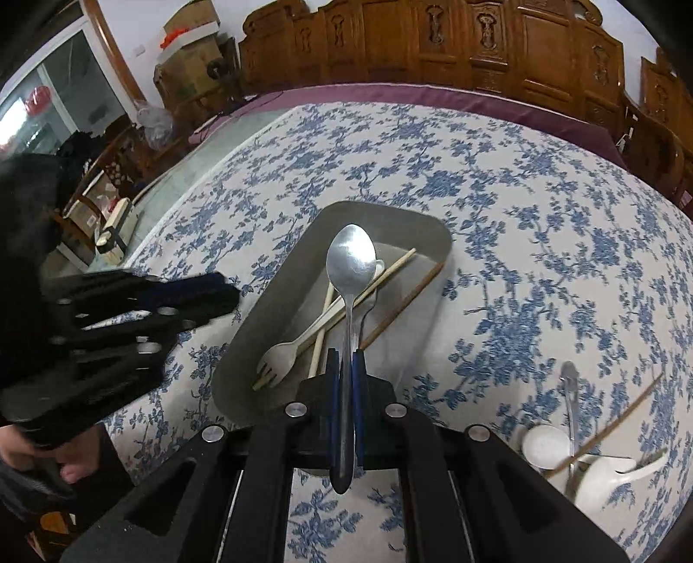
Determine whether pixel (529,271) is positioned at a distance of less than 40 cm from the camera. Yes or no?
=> yes
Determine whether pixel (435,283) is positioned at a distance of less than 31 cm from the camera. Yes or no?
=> yes
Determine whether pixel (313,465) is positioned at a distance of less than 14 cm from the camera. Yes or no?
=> yes
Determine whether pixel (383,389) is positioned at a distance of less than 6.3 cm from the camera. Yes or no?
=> no
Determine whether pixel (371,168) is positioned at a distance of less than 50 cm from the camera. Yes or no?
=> yes
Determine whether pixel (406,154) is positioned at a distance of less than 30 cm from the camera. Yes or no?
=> no
